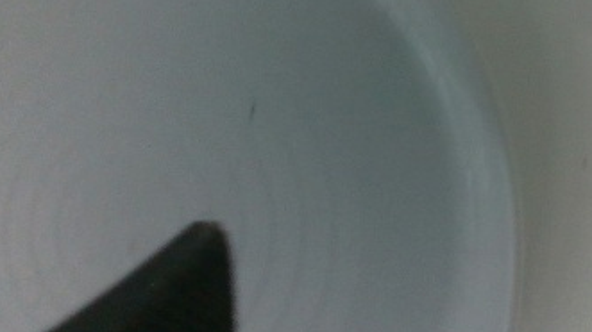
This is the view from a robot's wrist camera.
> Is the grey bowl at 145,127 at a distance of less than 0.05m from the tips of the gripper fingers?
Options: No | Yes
No
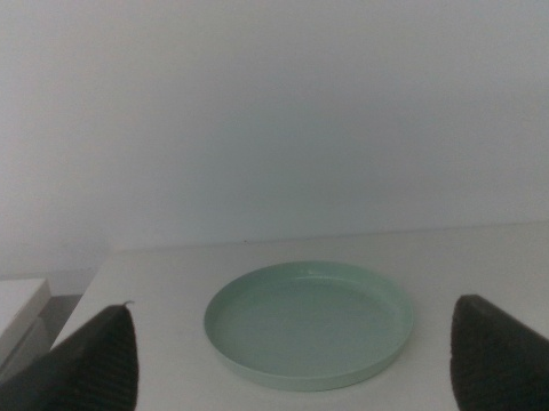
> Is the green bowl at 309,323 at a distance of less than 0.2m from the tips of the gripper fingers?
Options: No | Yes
No
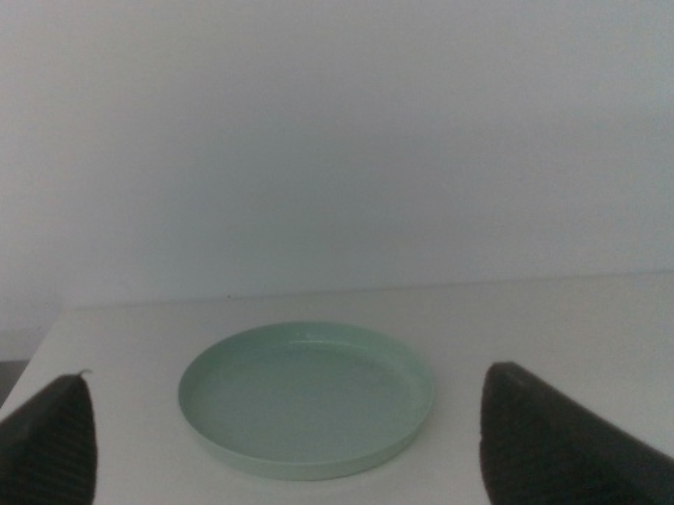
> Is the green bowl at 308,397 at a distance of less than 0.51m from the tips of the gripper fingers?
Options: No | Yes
Yes
